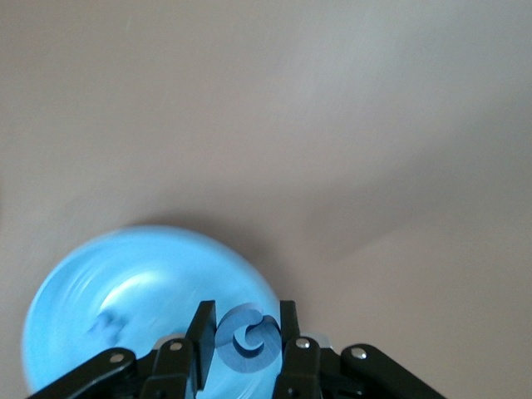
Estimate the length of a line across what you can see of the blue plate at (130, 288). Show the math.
Actual size ≈ 16.9 cm
Edge pixels: (25, 325), (246, 262)
Apparent size = sqrt((246 - 25)^2 + (325 - 262)^2) = 230 px
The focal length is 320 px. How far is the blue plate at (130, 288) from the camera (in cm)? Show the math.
Distance from the camera = focal length * actual size / apparent size = 320 * 16.9 / 230 = 23.5 cm
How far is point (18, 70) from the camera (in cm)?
23.2
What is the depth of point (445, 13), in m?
0.220
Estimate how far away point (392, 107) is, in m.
0.231
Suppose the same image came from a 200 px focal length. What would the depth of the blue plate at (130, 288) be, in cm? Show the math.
Distance from the camera = focal length * actual size / apparent size = 200 * 16.9 / 230 = 14.7 cm
